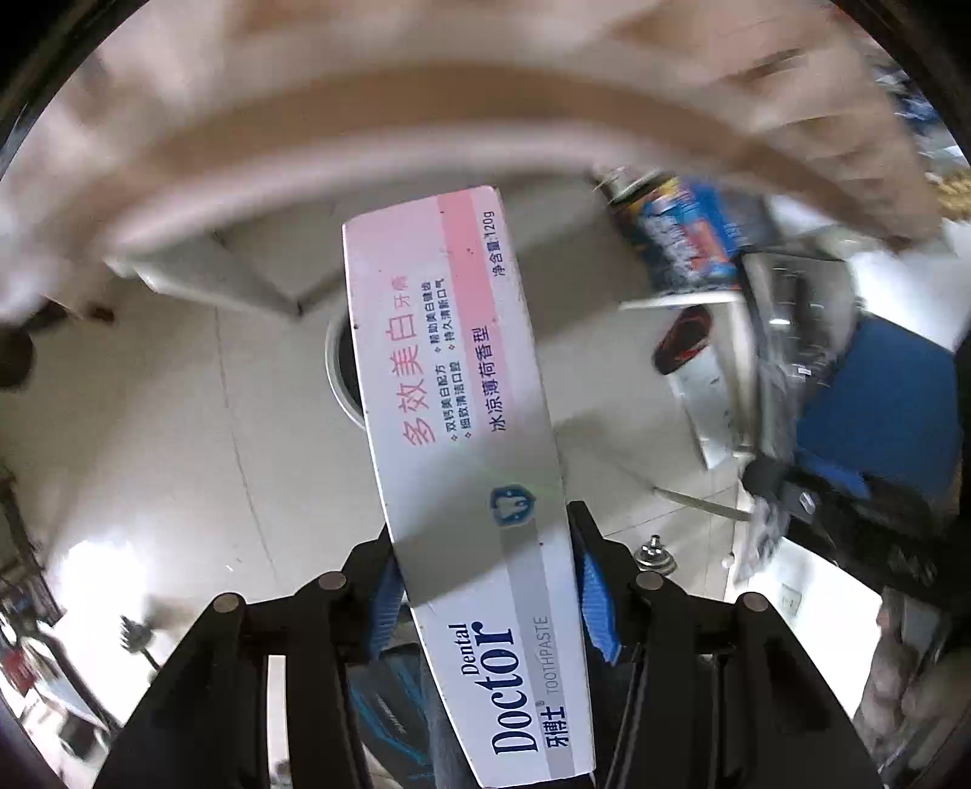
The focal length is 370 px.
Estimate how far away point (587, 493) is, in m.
0.832
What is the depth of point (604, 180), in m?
0.709
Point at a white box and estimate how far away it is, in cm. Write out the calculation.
Pixel: (460, 431)
Opposite edges: (384, 510), (559, 474)
Size in pixels = √((559 - 384)² + (510 - 474)²) = 179 px
Real size ≈ 4.6 cm
Depth = focal length × real size / size in pixels = 370 × 4.6 / 179 = 9.5 cm
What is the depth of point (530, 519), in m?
0.090
